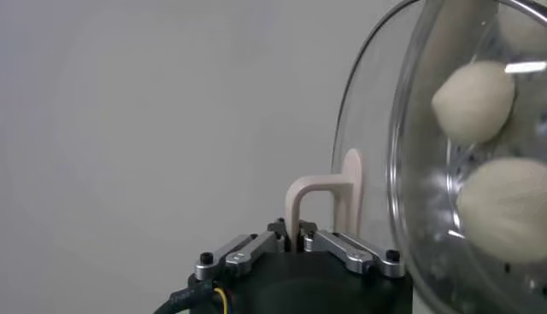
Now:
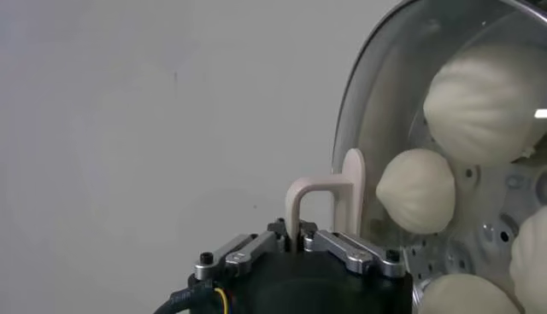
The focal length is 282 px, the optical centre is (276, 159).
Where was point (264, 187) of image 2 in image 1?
[315, 123]
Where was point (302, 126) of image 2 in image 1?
[359, 68]
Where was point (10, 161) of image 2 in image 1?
[101, 76]
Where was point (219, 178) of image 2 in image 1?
[275, 109]
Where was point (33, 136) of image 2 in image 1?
[121, 56]
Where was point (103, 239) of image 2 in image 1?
[168, 153]
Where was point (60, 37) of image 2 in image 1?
out of view
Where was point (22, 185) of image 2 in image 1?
[108, 98]
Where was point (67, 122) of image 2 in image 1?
[150, 45]
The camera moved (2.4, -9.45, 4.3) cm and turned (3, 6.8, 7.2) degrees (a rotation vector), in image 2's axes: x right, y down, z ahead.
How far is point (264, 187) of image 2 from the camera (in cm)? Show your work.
In image 1: (315, 123)
Lens distortion: small
Without the rotation = (315, 123) rotated by (-3, -6.8, -7.2) degrees = (277, 136)
Shift in y = 136 − 187 = -51 px
Pixels from centre = 136 − 159 = -23 px
Depth = (focal length × move down − pixels from centre × move ahead) / shift = (282 × (-9.45) − (-23) × 4.3) / (-51) = (-2664.9 − (-98.9)) / (-51) = -2566 / (-51) = 50.3 cm
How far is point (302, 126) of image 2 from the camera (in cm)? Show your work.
In image 1: (359, 68)
Lens distortion: small
Without the rotation = (359, 68) rotated by (-3, -6.8, -7.2) degrees = (312, 79)
Shift in y = 79 − 126 = -47 px
Pixels from centre = 79 − 159 = -80 px
Depth = (focal length × move down − pixels from centre × move ahead) / shift = (282 × (-9.45) − (-80) × 4.3) / (-47) = (-2664.9 − (-344)) / (-47) = -2320.9 / (-47) = 49.4 cm
